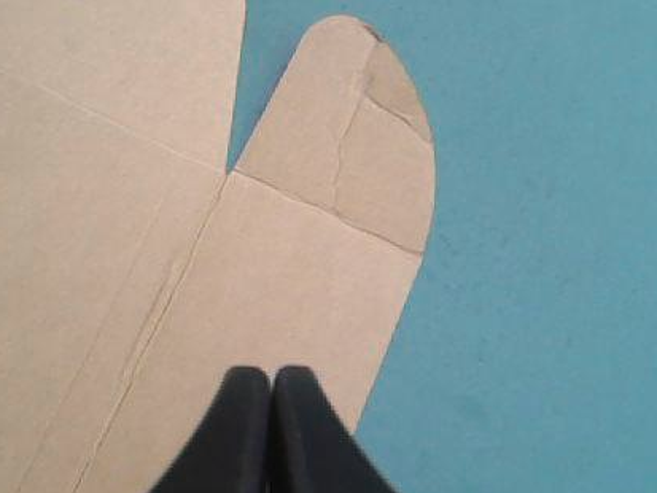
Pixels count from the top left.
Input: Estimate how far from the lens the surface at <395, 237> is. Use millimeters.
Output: 374 millimeters
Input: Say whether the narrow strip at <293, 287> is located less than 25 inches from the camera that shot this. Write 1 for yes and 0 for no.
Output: 1
